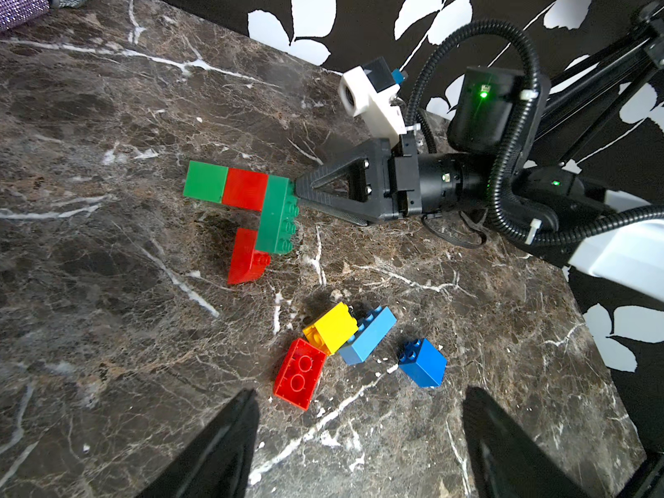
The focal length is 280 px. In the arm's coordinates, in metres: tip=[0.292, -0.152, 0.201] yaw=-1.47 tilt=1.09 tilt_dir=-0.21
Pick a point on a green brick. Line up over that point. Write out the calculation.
Green brick: pixel (277, 215)
Where the gripper would land: (242, 411)
Offset right in the image ≈ -0.014 m (measured in the arm's xy plane; from this camera angle, the point appears right of the landing spot)
Offset up in the image ≈ 0.132 m
Image right, in the arm's axes = (cos(yaw), sin(yaw)) = (cos(-1.47), sin(-1.47)) = (0.101, -0.995)
Image up, in the arm's axes = (-sin(yaw), cos(yaw)) = (0.995, 0.101)
Move = offset right × image right + offset up × image up = -0.014 × (0.101, -0.995) + 0.132 × (0.995, 0.101) = (0.130, 0.027) m
Goal = tip + move = (0.292, -0.152) + (0.130, 0.027) = (0.422, -0.125) m
Length of the move = √(0.130² + 0.027²) = 0.133 m
Lined up before moving (within 0.02 m)? 0.133 ≥ 0.02, so no
